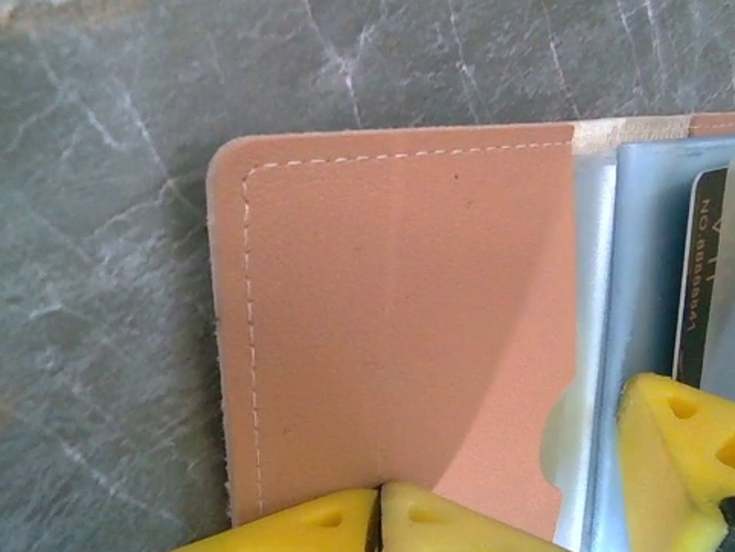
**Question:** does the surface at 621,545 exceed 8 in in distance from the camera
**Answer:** no

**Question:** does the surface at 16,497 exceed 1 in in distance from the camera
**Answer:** yes

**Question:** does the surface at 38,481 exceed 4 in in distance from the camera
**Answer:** no

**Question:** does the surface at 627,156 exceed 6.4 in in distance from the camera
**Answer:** no

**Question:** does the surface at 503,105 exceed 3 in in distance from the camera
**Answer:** yes

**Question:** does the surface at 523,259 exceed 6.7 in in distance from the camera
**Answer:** no

